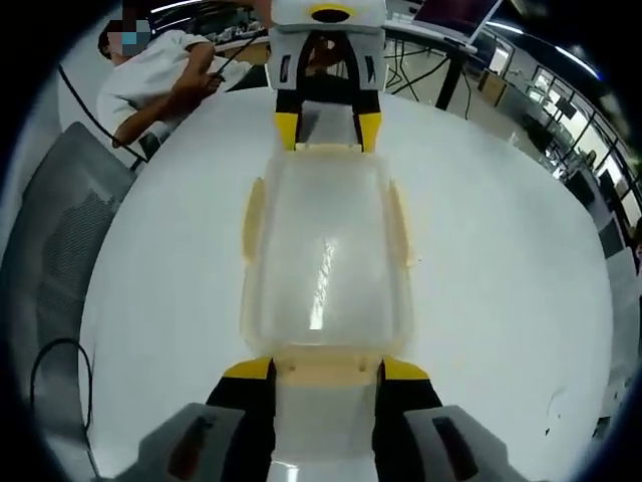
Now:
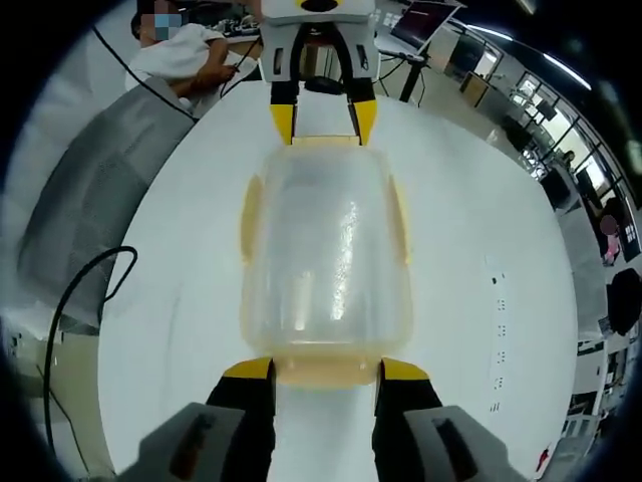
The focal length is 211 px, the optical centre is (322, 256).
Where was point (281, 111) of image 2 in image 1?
moved
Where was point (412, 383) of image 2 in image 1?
on the gripper
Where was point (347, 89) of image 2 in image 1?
moved
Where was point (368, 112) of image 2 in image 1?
moved
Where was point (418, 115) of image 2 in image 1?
[480, 139]
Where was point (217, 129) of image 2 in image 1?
[150, 198]
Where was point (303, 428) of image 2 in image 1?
out of view
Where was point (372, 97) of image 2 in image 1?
moved
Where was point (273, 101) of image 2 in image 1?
moved
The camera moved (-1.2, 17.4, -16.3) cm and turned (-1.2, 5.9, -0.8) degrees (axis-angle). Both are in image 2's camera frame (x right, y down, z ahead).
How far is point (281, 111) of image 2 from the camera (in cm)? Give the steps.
Same point in image 1: it moved, so can't triangulate
Depth ≈ 15.3 cm
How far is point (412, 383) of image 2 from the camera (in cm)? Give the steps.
Same point in image 1: it moves with the camera, so can't triangulate
Depth ≈ 7.5 cm
